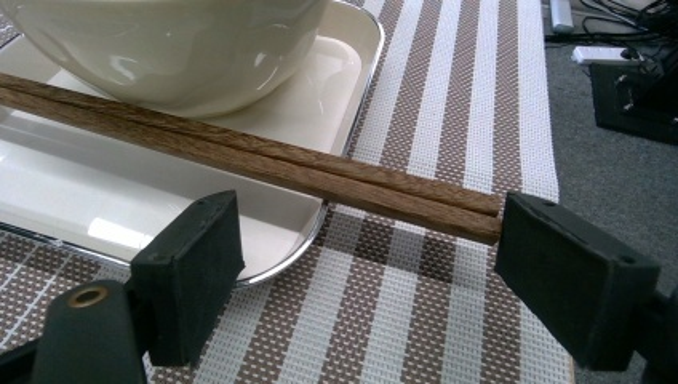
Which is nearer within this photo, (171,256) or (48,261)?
(171,256)

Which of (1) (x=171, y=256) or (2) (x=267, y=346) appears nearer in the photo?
(1) (x=171, y=256)

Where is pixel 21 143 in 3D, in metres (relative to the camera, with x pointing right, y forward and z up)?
(-0.125, 0.137, 0.020)

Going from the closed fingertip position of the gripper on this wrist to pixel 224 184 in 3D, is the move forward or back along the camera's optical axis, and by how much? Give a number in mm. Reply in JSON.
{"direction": "forward", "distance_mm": 19}

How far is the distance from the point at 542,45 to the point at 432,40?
0.061 meters

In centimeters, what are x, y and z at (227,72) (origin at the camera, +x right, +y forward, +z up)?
(-3.5, 10.9, 3.8)

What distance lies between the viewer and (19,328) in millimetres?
101

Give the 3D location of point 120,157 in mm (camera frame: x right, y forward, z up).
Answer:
(-85, 135, 14)

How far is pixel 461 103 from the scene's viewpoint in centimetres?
16.2

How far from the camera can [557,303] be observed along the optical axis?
7.2cm

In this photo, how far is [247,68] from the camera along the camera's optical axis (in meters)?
0.111

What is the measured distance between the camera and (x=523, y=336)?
10.6 cm

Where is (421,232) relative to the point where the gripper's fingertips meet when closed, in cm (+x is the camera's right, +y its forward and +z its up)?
(2.1, 1.2, -0.6)

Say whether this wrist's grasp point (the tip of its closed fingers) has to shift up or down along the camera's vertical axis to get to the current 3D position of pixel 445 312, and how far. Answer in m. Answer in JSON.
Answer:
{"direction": "down", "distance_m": 0.030}

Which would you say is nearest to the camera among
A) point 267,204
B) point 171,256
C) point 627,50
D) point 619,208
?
point 171,256

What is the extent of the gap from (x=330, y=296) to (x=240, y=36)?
0.272 feet

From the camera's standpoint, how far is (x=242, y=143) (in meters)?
0.112

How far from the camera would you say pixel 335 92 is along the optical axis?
159 mm

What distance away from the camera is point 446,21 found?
199mm

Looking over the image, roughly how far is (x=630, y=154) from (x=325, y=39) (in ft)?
4.099

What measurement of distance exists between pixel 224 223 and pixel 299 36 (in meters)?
0.073

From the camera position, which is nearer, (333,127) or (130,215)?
(130,215)

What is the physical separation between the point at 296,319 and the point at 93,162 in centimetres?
10.0

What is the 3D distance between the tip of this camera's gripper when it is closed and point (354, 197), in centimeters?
1.2

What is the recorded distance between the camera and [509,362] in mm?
102

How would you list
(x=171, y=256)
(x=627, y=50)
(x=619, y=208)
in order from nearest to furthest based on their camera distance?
(x=171, y=256)
(x=619, y=208)
(x=627, y=50)
